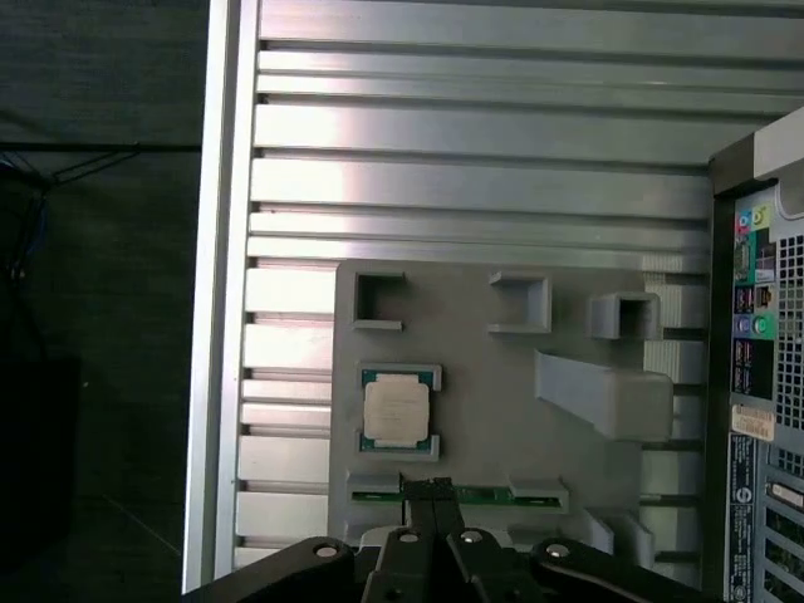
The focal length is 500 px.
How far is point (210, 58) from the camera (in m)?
0.36
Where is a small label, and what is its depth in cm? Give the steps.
Pixel: (749, 421)
Endpoints: (732, 417), (774, 428)
Size in pixels = sqrt((774 - 732)**2 + (428 - 417)**2) = 43 px
Actual size ~ 2.9 cm
Depth = focal length * actual size / size in pixels = 500 * 2.9 / 43 = 33.7 cm
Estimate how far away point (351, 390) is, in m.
0.35
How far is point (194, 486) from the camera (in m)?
0.35
